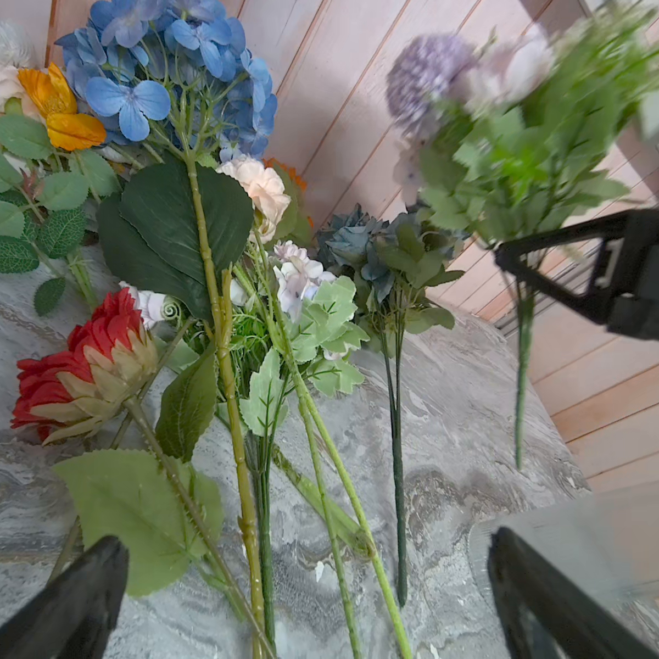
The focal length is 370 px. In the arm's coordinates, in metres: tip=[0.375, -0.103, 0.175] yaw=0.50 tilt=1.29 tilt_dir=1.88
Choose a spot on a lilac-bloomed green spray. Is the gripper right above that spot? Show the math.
Lilac-bloomed green spray: pixel (519, 143)
Spot straight below the gripper: (132, 643)
Error right in the image ≈ 0.097 m
Error up in the image ≈ 0.198 m
Image right, in the arm's axes = (cos(yaw), sin(yaw)) = (cos(0.50), sin(0.50)) = (0.878, 0.479)
Image up, in the arm's axes = (-sin(yaw), cos(yaw)) = (-0.479, 0.878)
Move = error right · image right + error up · image up = 0.097 · (0.878, 0.479) + 0.198 · (-0.479, 0.878) = (-0.010, 0.220) m
Target = tip + move = (0.375, -0.103) + (-0.010, 0.220) = (0.365, 0.117) m
Distance to move = √((-0.010)² + 0.220²) = 0.220 m
Lined up (within 0.02 m)? 0.220 ≥ 0.02, so no
